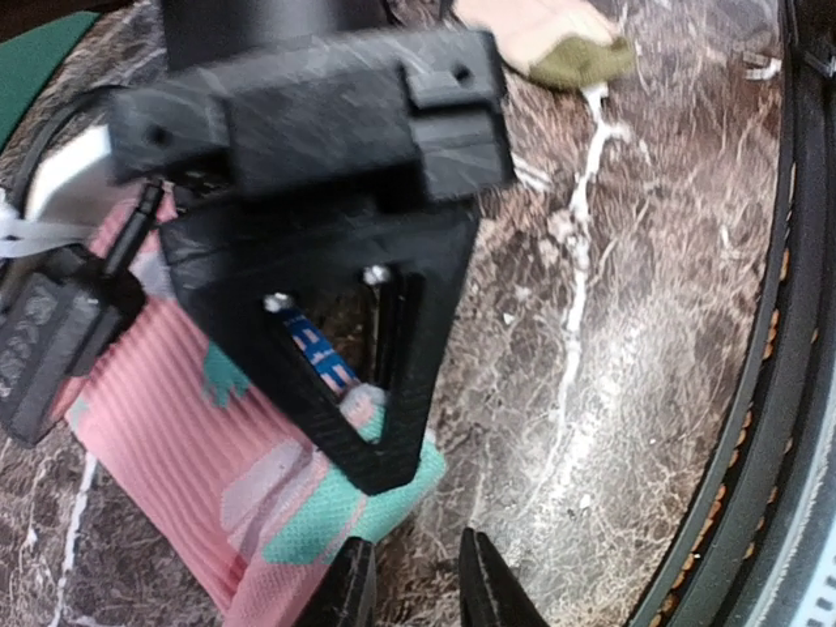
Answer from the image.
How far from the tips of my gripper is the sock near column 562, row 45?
approximately 0.223 m
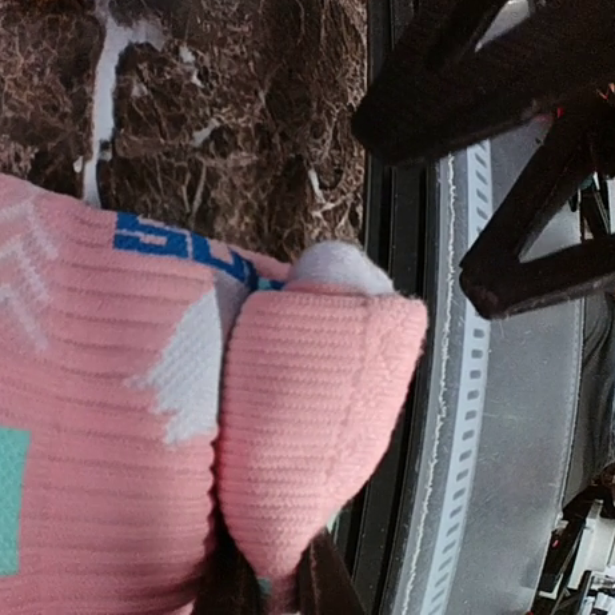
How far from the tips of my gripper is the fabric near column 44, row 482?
approximately 0.054 m
